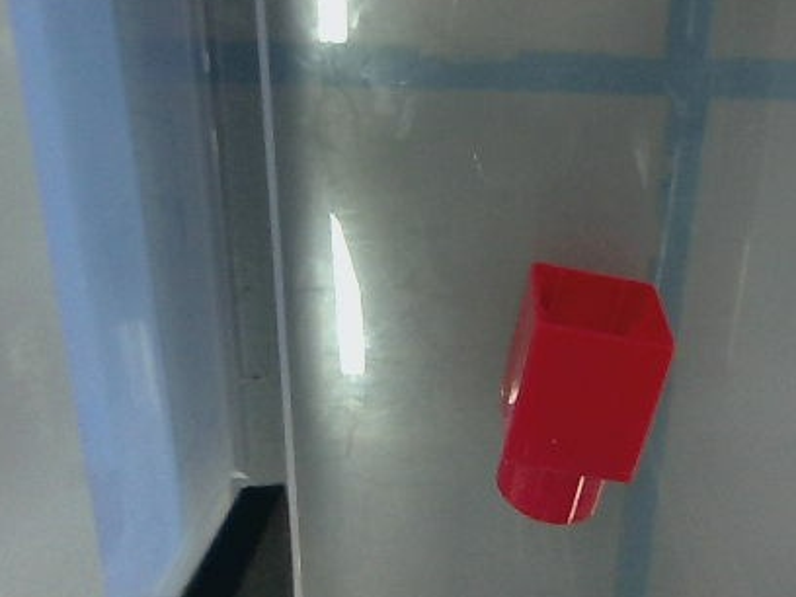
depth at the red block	0.20 metres.
